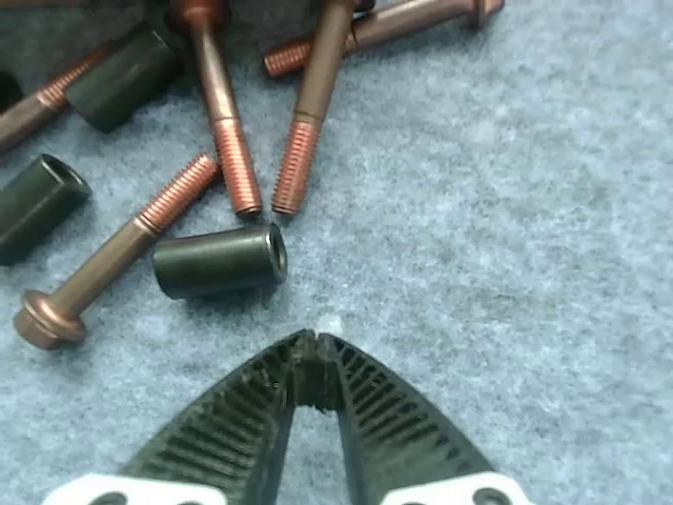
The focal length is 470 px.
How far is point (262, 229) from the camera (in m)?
0.132
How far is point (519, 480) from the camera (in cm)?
12.9
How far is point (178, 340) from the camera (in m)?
0.145
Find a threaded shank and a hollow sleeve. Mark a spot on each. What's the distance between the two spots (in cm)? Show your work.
Threaded shank: pixel (53, 95), depth ≈ 15.4 cm
Hollow sleeve: pixel (219, 262), depth ≈ 13.1 cm
Difference across the image ≈ 8.1 cm
Depth difference = 15.4 - 13.1 = 2.3 cm
Total distance = √(difference across the image² + depth difference²) = √(8.1² + 2.3²) = 8.4 cm
